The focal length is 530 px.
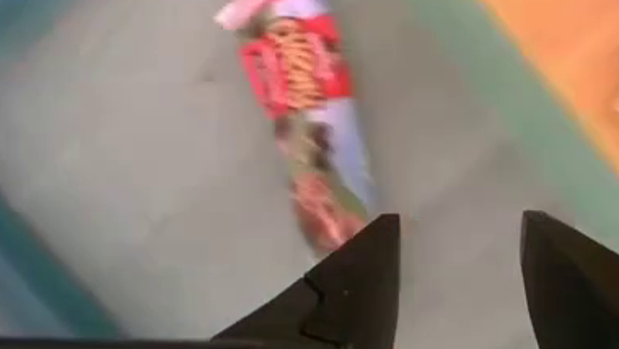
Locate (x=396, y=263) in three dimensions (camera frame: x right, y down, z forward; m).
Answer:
(0.016, 0.016, 0.094)

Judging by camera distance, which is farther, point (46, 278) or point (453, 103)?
point (46, 278)

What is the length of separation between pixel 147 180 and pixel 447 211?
11.9 cm

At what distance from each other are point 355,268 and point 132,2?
17.1 centimetres

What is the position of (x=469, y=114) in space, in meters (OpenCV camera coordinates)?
(0.063, -0.023, 0.201)

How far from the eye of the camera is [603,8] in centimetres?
18.8

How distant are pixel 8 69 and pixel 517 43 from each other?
19.5 centimetres

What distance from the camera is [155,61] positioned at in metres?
0.21

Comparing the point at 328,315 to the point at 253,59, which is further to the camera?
the point at 253,59

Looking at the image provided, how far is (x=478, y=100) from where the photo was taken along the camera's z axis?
0.655ft

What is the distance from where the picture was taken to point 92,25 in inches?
8.43

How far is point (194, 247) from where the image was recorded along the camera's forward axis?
221 millimetres

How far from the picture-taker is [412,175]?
8.13 inches

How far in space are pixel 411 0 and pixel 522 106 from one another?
6.0cm

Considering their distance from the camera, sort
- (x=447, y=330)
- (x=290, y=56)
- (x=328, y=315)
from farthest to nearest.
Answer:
1. (x=447, y=330)
2. (x=290, y=56)
3. (x=328, y=315)

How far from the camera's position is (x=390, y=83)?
8.00 inches

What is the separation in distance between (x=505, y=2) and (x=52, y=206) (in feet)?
0.64

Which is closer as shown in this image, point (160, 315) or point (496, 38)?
point (496, 38)

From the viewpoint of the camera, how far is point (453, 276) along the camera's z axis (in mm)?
209

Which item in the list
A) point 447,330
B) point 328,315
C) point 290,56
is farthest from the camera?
point 447,330

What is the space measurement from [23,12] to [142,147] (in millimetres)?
63

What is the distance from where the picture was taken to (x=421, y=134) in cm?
20.4

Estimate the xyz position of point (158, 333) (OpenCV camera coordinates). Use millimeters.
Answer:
(-59, 64, 228)
